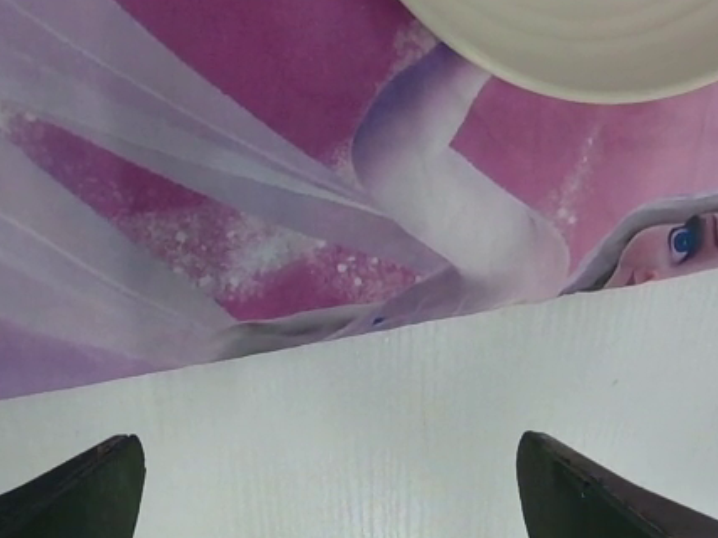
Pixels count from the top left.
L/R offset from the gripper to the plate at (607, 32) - 0.078 meters to the right
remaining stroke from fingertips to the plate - 0.108 meters
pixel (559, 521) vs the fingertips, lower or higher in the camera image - lower
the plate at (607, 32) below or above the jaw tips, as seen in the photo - above
